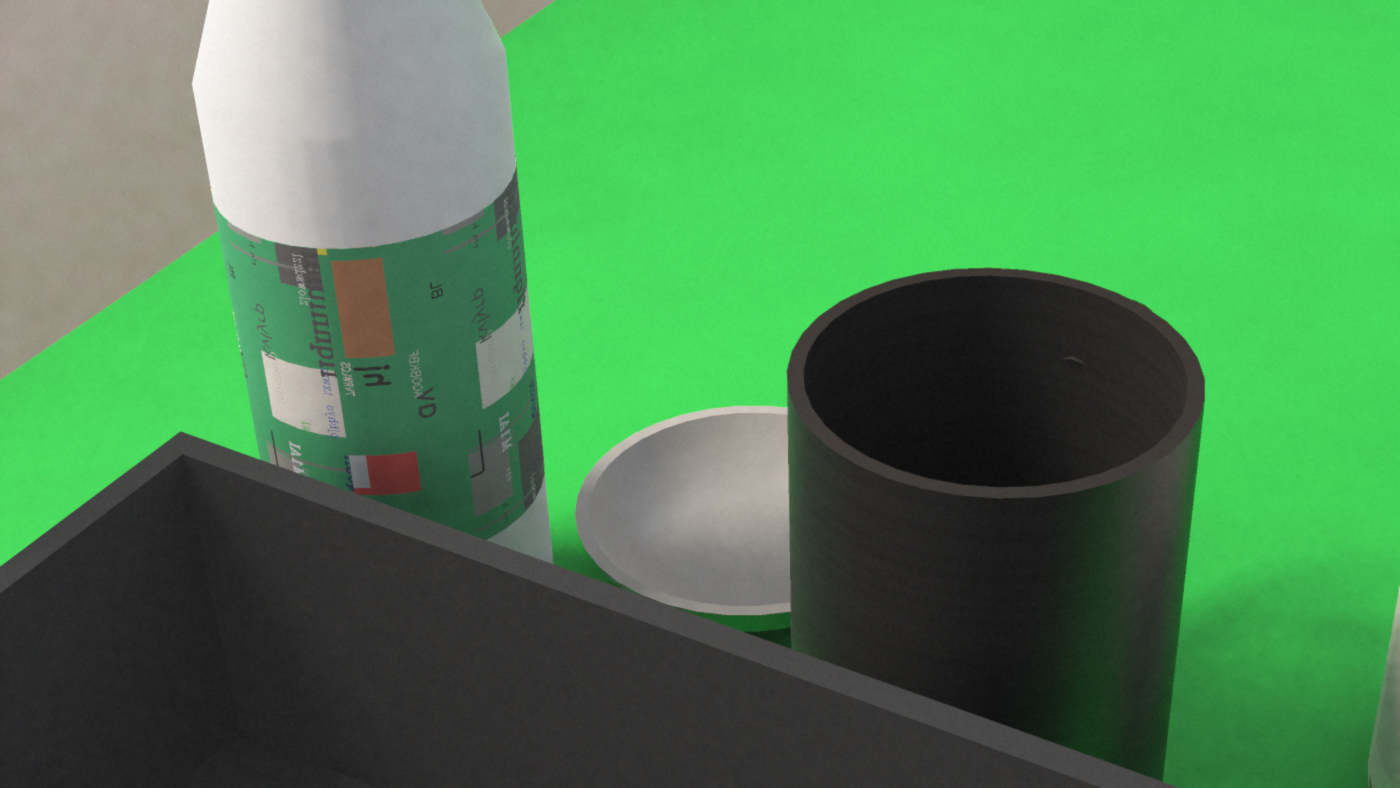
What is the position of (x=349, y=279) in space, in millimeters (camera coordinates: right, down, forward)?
(-66, -22, 417)

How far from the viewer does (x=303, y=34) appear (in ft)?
1.299

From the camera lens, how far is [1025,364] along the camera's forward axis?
0.432 metres

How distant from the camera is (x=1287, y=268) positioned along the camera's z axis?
0.615m

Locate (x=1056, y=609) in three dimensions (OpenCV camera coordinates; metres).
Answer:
(0.061, 0.037, 0.379)

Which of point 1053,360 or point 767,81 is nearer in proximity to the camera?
point 1053,360

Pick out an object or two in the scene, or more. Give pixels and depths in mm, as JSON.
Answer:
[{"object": "mug", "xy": [998, 564], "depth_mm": 372}]

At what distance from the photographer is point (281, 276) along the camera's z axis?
0.420 m

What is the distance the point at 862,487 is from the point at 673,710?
0.054 m

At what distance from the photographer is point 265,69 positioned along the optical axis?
0.400m

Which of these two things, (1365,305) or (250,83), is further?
(1365,305)

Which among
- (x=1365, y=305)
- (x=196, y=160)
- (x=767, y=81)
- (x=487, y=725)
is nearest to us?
(x=487, y=725)

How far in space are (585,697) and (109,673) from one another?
3.82 inches

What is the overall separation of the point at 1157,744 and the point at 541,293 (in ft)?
0.843

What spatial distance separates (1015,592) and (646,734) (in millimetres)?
73

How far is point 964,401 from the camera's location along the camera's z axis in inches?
17.29

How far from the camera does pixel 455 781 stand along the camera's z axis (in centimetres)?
43.7

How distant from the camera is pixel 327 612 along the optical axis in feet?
1.414
